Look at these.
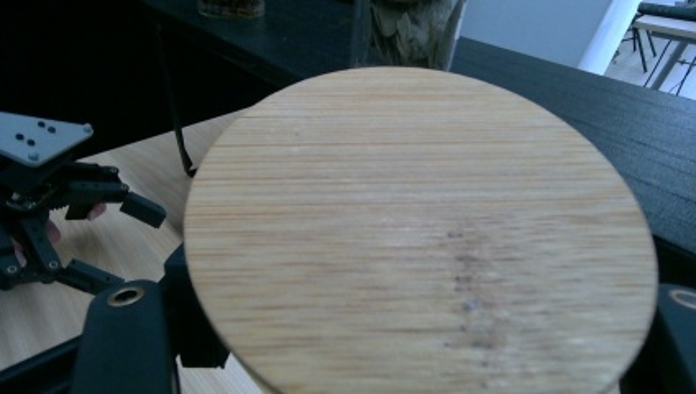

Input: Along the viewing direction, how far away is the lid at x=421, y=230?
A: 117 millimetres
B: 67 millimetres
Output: B
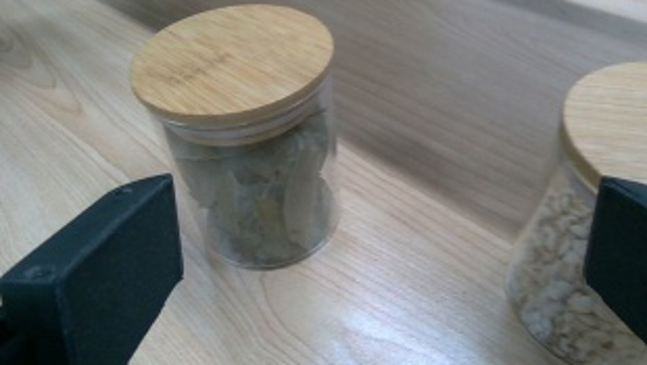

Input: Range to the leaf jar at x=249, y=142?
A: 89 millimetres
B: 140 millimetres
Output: B
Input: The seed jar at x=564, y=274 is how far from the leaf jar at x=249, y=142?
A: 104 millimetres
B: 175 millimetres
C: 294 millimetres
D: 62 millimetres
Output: A
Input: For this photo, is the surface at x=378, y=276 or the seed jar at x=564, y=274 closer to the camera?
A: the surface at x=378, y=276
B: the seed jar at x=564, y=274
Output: B
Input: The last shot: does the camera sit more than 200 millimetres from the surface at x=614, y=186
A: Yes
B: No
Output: B
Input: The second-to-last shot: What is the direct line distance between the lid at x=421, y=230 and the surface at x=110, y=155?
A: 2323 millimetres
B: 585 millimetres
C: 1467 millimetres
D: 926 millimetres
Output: B
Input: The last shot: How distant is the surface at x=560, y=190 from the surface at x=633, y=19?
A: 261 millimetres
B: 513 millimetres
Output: A
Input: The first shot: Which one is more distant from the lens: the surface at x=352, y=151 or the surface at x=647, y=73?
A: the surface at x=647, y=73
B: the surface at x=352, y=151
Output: A
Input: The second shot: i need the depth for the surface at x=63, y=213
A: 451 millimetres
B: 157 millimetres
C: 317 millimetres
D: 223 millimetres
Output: D
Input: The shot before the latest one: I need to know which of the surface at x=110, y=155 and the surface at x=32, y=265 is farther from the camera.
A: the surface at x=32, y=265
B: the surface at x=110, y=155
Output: B
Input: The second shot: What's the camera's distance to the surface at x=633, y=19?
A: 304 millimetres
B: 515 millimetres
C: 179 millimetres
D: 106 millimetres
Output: A
